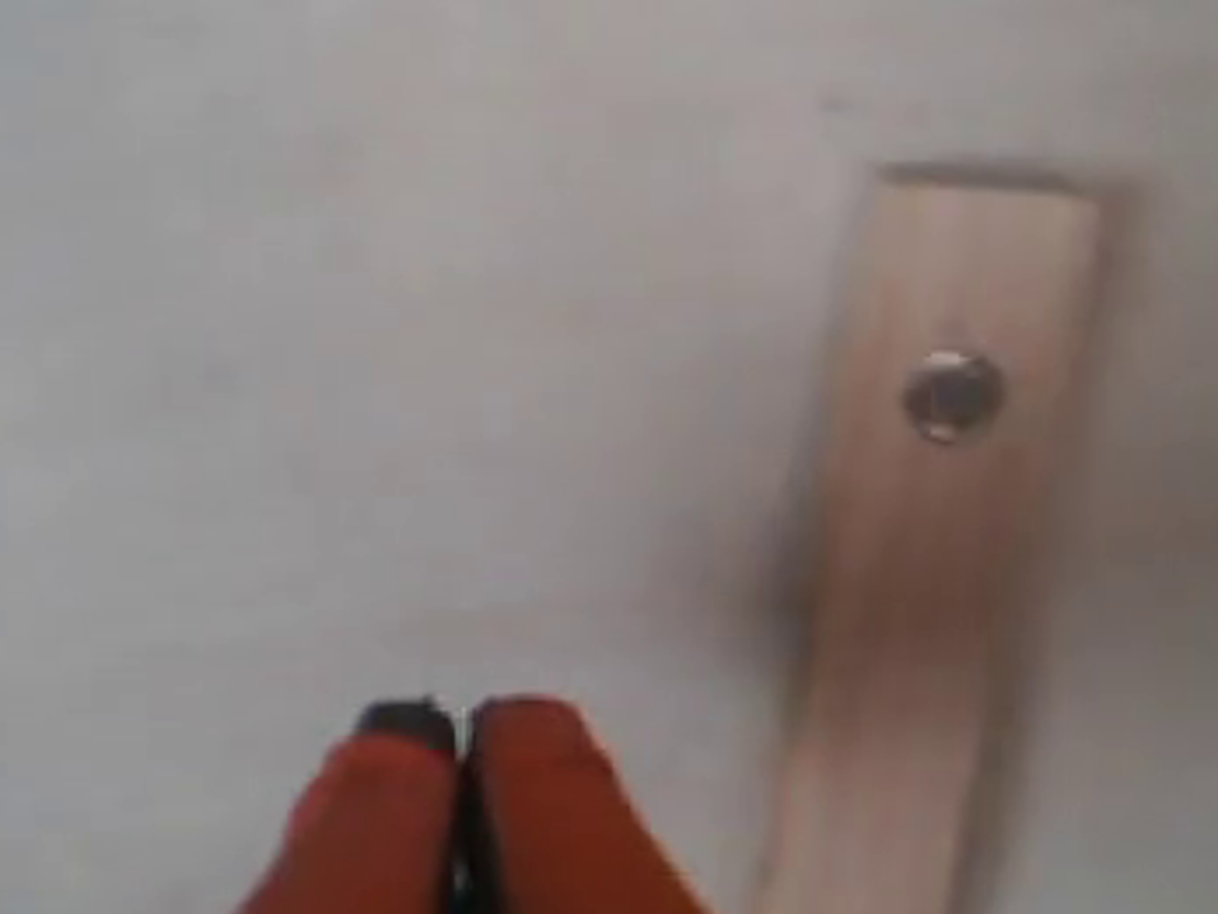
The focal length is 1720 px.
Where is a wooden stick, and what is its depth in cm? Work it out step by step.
Pixel: (978, 267)
Edge pixels: (818, 613), (1005, 642)
Apparent span = sqrt((1005 - 818)**2 + (642 - 613)**2) = 189 px
True span ~ 1.8 cm
Depth = focal length * true span / apparent span = 1720 * 1.8 / 189 = 16.4 cm
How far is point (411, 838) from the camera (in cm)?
9.5
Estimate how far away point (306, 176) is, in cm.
14.6
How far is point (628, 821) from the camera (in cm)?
9.9
